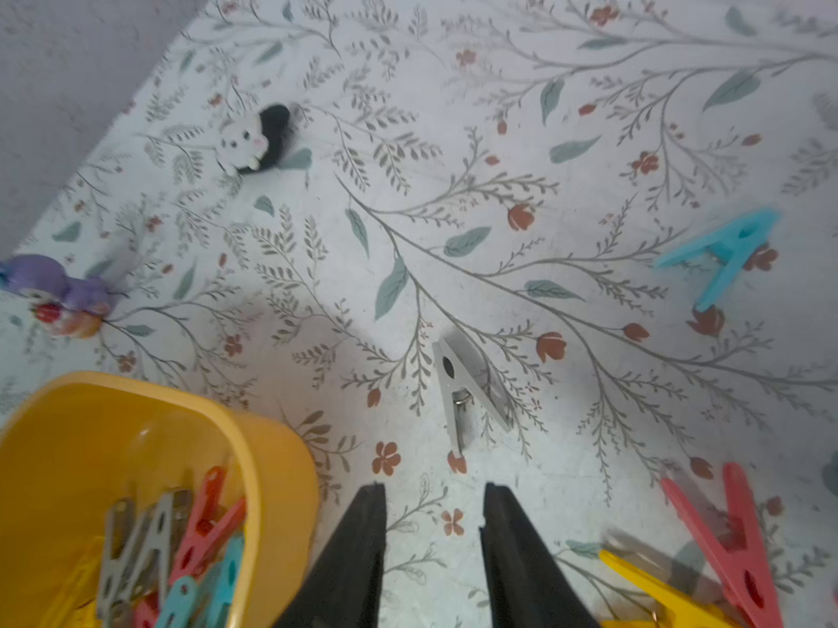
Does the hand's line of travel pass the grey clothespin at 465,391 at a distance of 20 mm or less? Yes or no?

No.

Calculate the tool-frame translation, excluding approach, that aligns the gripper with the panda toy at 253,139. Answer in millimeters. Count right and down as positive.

[-130, -77]

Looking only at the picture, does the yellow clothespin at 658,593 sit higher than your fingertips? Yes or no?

No.

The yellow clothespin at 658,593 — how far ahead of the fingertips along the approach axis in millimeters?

17

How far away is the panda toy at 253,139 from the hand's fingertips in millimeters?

259

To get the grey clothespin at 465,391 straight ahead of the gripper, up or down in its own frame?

down

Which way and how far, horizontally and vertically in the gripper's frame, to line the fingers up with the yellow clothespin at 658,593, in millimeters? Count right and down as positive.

[90, 71]

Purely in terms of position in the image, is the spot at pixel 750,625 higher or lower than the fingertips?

Lower.

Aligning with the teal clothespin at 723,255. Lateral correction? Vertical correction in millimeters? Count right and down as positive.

[141, -33]

